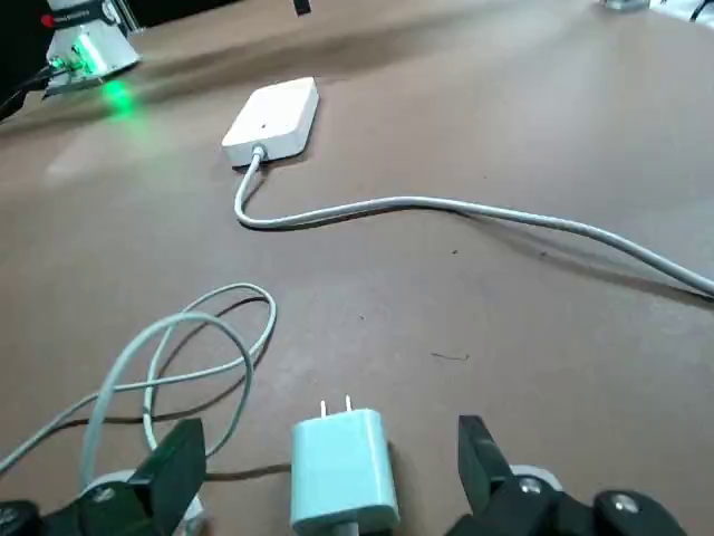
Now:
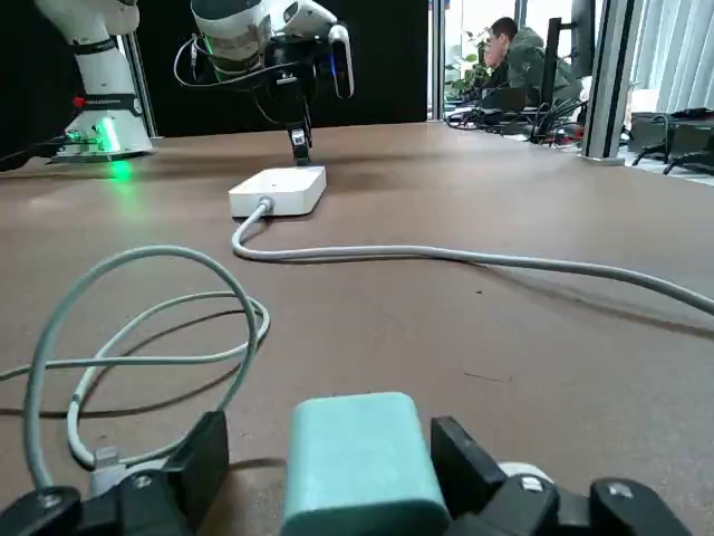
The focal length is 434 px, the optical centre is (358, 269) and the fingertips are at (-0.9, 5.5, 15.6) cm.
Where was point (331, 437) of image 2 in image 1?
[318, 454]
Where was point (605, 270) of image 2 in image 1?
[573, 226]
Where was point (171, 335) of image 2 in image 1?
[197, 337]
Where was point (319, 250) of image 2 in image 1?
[313, 213]
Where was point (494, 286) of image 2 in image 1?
[471, 240]
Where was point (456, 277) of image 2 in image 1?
[437, 231]
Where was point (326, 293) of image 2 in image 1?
[322, 266]
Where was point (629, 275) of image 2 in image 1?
[590, 233]
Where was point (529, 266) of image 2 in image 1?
[504, 217]
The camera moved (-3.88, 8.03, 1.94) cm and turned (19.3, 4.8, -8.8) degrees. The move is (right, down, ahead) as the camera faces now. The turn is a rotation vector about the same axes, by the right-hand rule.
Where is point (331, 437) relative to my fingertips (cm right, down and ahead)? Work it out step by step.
Same point in image 1: (318, 454)
Lens distortion: small
Corrected for the turn = (318, 454) rotated by (-19.3, -4.8, 8.8) degrees = (218, 655)
Shift in y = 655 - 437 = 218 px
Pixels from centre = 655 - 269 = 386 px
Depth = (focal length * move down - pixels from centre * move ahead) / shift = (434 * 8.03 - 386 * 1.94) / 218 = (3485.02 - 748.84) / 218 = 2736.18 / 218 = 12.6 cm
Right of the camera = (x - centre x) * depth / focal length = (331 - 358) * 12.6 / 434 = -0.8 cm
Down from the camera = (y - centre y) * depth / focal length = (437 - 269) * 12.6 / 434 = 4.9 cm
Offset = (right, down, depth) - fingertips = (-0.8, 4.9, 12.6) - (-0.9, 5.5, 15.6) = (0.1, -0.6, -3.0) cm
Is that point where the fingertips would close? maybe
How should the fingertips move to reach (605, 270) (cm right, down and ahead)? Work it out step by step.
Same point in image 1: (573, 226)
Lens distortion: small
Corrected for the turn = (573, 226) rotated by (-19.3, -4.8, 8.8) degrees = (529, 404)
Shift in y = 404 - 270 = 134 px
Pixels from centre = 404 - 269 = 135 px
Depth = (focal length * move down - pixels from centre * move ahead) / shift = (434 * 8.03 - 135 * 1.94) / 134 = (3485.02 - 261.9) / 134 = 3223.12 / 134 = 24.1 cm
Right of the camera ~ 13.9 cm
Down from the camera ~ 0.1 cm
Offset = (right, down, depth) - fingertips = (13.9, 0.1, 24.1) - (-0.9, 5.5, 15.6) = (14.8, -5.4, 8.5) cm
Is that point where the fingertips would close? no
